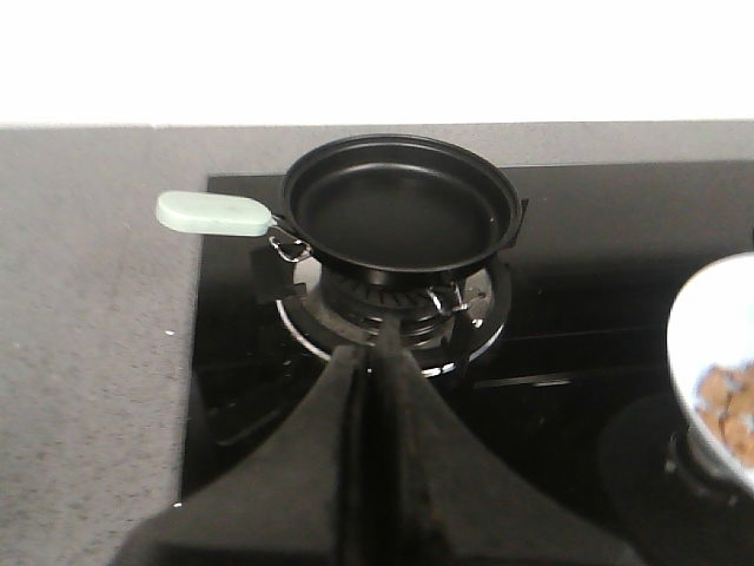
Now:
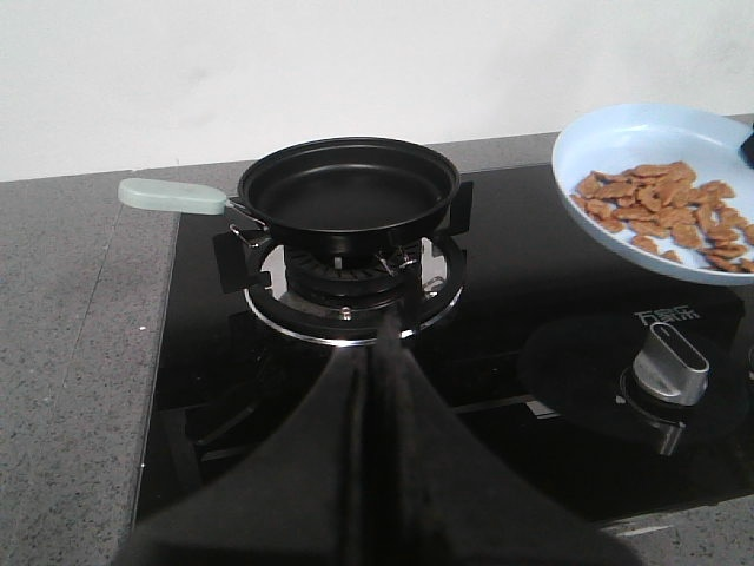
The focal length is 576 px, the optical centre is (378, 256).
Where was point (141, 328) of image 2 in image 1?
[169, 332]
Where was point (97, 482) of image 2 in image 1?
[128, 522]
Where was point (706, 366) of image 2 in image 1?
out of view
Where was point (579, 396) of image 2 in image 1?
[626, 461]
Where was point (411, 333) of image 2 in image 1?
[453, 367]
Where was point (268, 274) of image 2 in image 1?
[303, 286]
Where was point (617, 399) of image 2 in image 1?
[667, 464]
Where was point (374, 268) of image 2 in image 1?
[419, 293]
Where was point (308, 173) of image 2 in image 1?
[351, 171]
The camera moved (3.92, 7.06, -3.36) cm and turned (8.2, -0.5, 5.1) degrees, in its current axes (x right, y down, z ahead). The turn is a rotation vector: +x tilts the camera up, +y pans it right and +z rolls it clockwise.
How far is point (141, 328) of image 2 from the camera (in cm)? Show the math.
Same point in image 1: (169, 332)
Lens distortion: small
Without the rotation = (169, 332) rotated by (-8.2, 0.5, -5.1) degrees = (180, 436)
Parallax in y = 436 - 328 = 108 px
Pixels from centre = 436 - 256 = 180 px
Depth = (focal length * move down - pixels from centre * move ahead) / parallax = (576 * 7.06 - 180 * (-3.36)) / 108 = (4066.56 - (-604.8)) / 108 = 4671.36 / 108 = 43.3 cm
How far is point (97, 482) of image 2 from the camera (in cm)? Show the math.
Same point in image 1: (128, 522)
Lens distortion: small
Without the rotation = (128, 522) rotated by (-8.2, 0.5, -5.1) degrees = (143, 652)
Parallax in y = 652 - 482 = 170 px
Pixels from centre = 652 - 256 = 396 px
Depth = (focal length * move down - pixels from centre * move ahead) / parallax = (576 * 7.06 - 396 * (-3.36)) / 170 = (4066.56 - (-1330.56)) / 170 = 5397.12 / 170 = 31.7 cm
